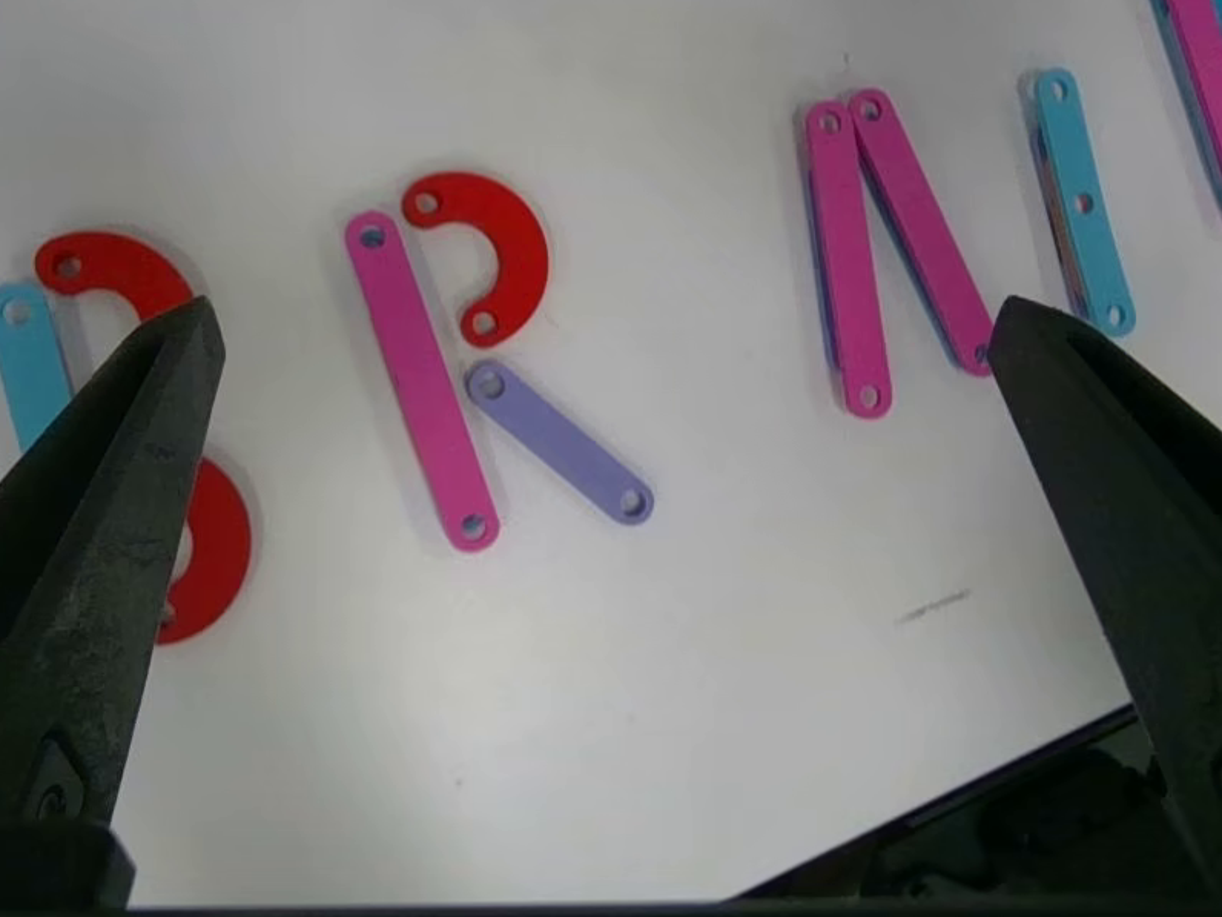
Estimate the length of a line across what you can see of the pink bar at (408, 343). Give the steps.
Physical span ~ 13.3 cm
Endpoints: (364, 213), (479, 549)
Apparent span = sqrt((479 - 364)**2 + (549 - 213)**2) = 355 px
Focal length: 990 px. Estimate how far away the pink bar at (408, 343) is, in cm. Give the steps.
Distance from the camera = focal length * physical span / apparent span = 990 * 13.3 / 355 = 37.1 cm
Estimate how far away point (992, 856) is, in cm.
41.2
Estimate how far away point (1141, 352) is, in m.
0.440
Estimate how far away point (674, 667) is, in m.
0.390
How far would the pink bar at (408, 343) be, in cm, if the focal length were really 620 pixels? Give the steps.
Distance from the camera = focal length * physical span / apparent span = 620 * 13.3 / 355 = 23.2 cm
